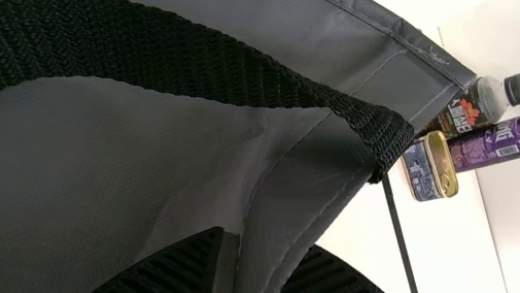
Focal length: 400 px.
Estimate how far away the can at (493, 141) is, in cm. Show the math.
Real span ≈ 4.9 cm
Edges: (489, 127), (499, 162)
Span in the image = √((499 − 489)² + (162 − 127)²) = 36 px
Depth = focal length × real span / span in the image = 400 × 4.9 / 36 = 54.4 cm
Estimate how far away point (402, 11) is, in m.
0.645
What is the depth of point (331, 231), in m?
0.458
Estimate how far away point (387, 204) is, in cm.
53.6
